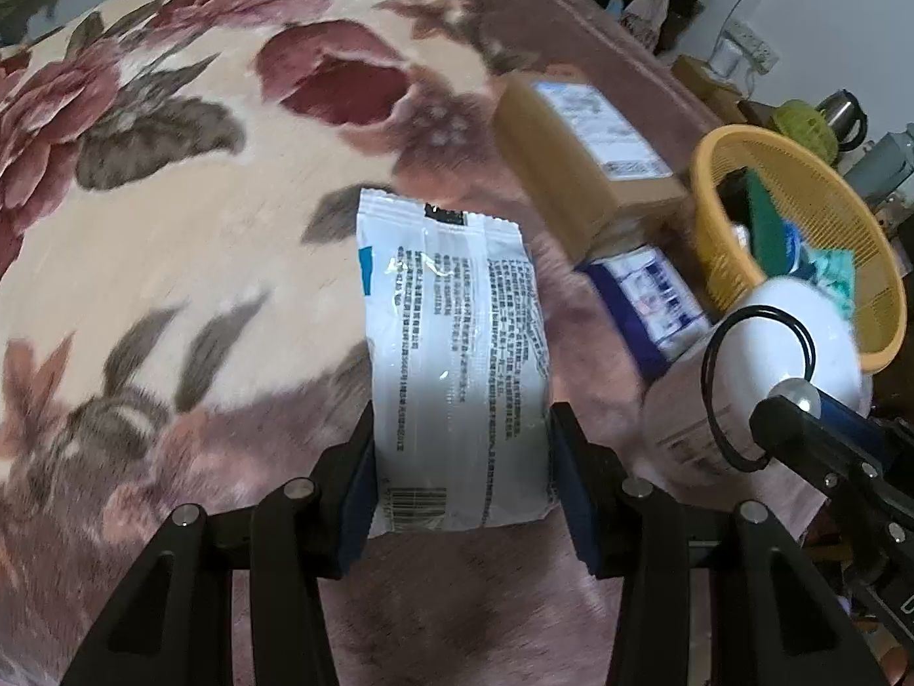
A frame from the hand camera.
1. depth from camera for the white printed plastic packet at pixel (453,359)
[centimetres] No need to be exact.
10 centimetres.
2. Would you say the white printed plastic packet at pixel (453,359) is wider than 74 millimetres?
No.
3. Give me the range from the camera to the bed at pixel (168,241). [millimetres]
263 millimetres.
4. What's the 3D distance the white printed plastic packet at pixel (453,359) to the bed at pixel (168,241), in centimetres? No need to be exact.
31 centimetres.
